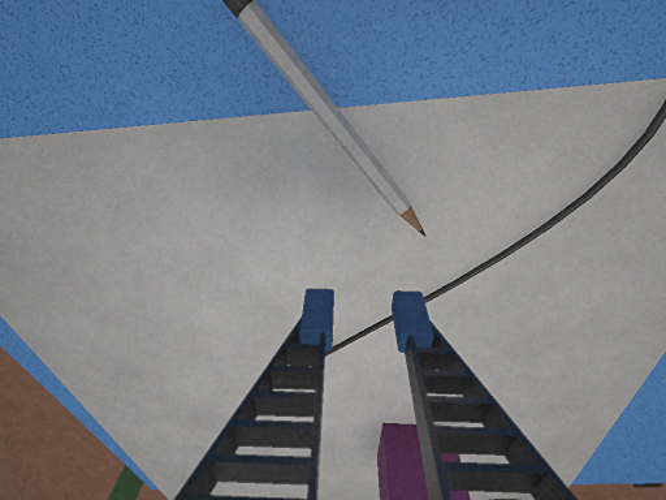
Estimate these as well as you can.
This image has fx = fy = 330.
what's the real distance the pencil at pixel (320, 104) to the surface at (630, 154)
No need to be exact. Reply in plain English. It comes to 5 inches.
How much distance separates the camera from the cube at pixel (405, 465)? No need to be exact. Reply in plain English. Approximately 10 inches.
Does the gap between the lens and the pencil at pixel (320, 104) exceed 9.3 inches? (yes/no) No
How far do you reckon the cube at pixel (405, 465) is from the surface at (609, 262)? No need to be exact. Reply in plain English. Around 8 inches, point to point.
which is deeper the surface at (173, 110) or the surface at (609, 262)
Reply in plain English. I think the surface at (609, 262).
Camera distance of the surface at (324, 113)? No need to be exact. Reply in plain English. Looks like 5 inches.
is the surface at (630, 154) nearer to camera compared to the surface at (662, 330)
(yes/no) Yes
